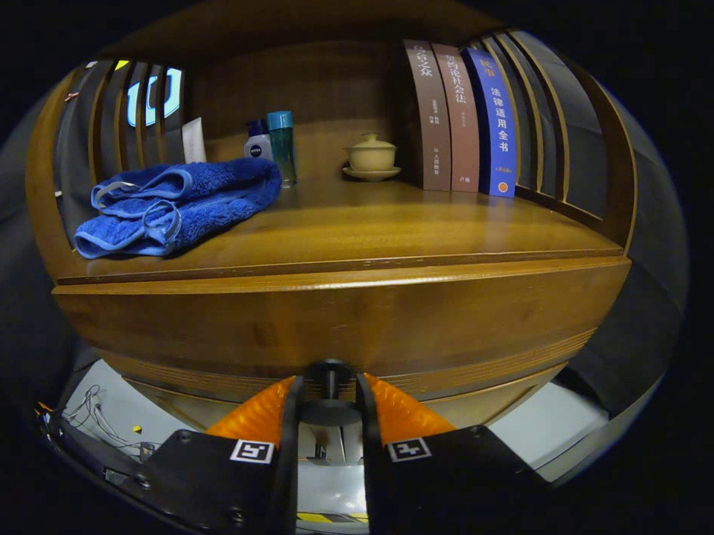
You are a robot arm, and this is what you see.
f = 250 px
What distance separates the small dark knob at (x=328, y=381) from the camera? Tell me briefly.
The small dark knob at (x=328, y=381) sits about 115 millimetres away.

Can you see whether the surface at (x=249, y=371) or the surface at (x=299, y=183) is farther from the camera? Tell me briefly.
The surface at (x=299, y=183) is the farther one.

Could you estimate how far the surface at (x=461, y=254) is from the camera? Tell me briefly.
Its depth is about 114 millimetres.

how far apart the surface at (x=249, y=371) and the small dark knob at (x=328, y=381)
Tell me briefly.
Just about 49 millimetres.

